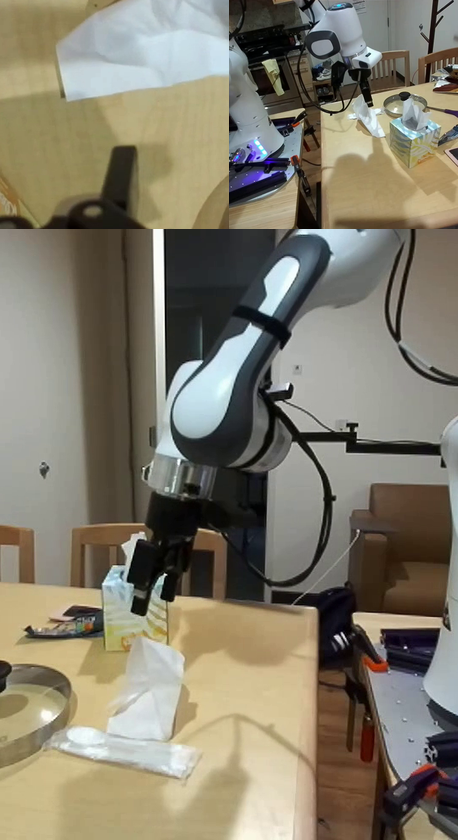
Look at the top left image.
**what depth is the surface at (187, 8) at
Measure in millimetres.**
241 mm

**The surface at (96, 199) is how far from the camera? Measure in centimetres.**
12.1 cm

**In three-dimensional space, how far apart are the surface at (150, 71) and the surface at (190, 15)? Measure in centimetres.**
3.9 cm

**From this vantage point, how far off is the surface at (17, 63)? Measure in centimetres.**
29.1 cm

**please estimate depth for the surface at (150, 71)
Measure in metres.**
0.264 m

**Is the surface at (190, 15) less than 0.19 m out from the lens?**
No

